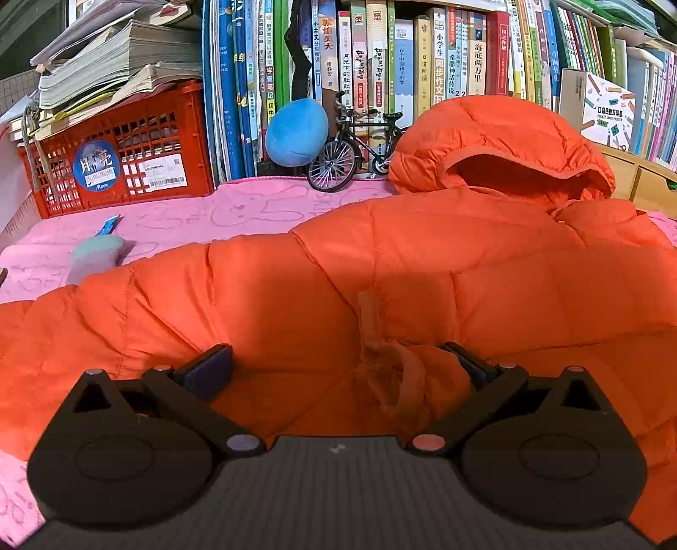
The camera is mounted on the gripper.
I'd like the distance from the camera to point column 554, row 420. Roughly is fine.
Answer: 2 inches
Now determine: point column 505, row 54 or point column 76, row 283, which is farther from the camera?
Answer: point column 505, row 54
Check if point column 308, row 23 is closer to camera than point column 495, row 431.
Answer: no
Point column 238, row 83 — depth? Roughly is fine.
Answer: 11 inches
